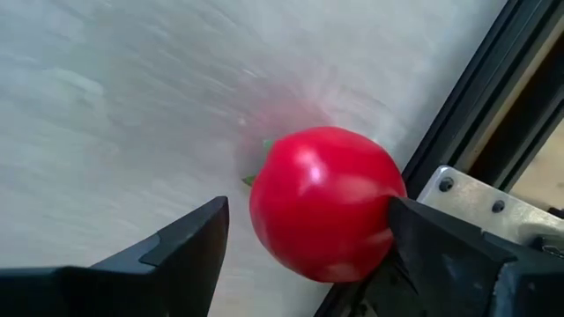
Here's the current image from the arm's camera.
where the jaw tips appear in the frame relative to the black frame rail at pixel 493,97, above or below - below
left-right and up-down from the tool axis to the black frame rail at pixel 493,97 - right by 11.2 centimetres, then up by 3.1 centimetres
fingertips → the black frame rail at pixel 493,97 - 13.8 centimetres
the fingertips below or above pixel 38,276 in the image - above
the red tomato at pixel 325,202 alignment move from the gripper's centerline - right by 0.4 centimetres, then up by 0.2 centimetres
